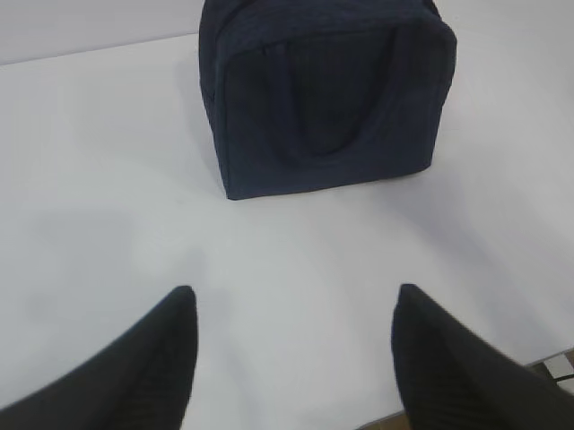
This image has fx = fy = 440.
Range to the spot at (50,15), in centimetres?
around 46.2 cm
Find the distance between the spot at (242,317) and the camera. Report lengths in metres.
around 0.326 m
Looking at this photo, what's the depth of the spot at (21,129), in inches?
around 16.7 in
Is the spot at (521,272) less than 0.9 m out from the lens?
yes
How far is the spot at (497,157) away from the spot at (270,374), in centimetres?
around 31.2 cm
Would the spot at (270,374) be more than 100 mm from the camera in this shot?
yes
